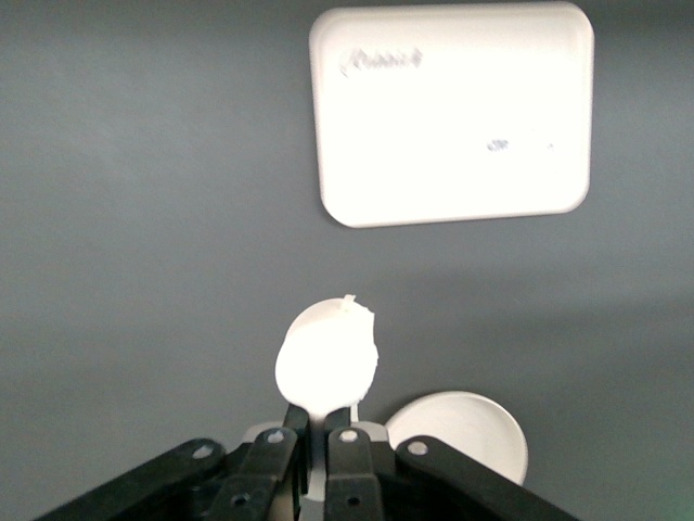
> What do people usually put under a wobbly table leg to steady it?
A folded piece of paper
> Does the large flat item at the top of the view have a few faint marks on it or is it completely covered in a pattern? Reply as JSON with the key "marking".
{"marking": "a few faint marks"}
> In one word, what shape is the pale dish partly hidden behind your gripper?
Round
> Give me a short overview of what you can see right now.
I'm looking at a plain grey surface with a white rectangular tray near the top. My dark gripper comes in from the bottom, with a very bright white object at its fingertips. A pale round dish is partly hidden behind the gripper on the right.
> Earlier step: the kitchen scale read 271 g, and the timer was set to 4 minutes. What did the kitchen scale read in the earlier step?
The kitchen scale read 271 g.
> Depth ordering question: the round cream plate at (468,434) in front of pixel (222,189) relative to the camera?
no
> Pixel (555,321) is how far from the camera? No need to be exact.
approximately 53 centimetres
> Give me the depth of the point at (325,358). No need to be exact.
approximately 14 centimetres
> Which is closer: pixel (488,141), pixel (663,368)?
pixel (488,141)
